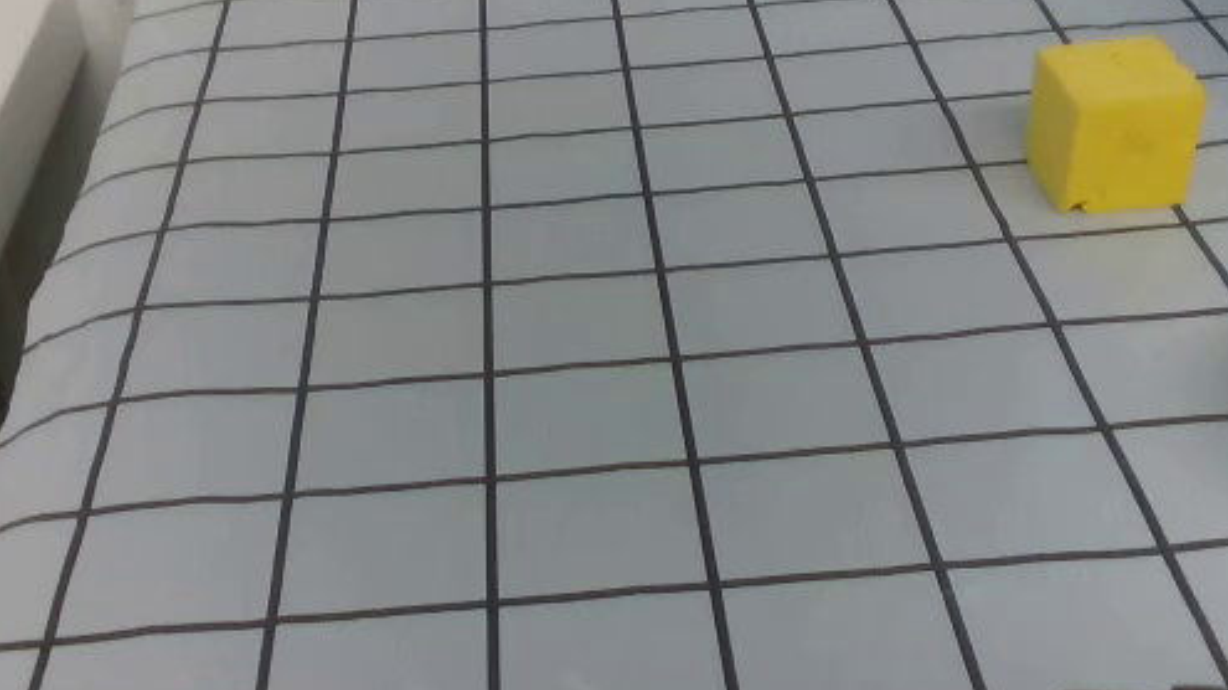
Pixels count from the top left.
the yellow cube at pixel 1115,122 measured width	50 millimetres
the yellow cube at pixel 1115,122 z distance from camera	444 millimetres
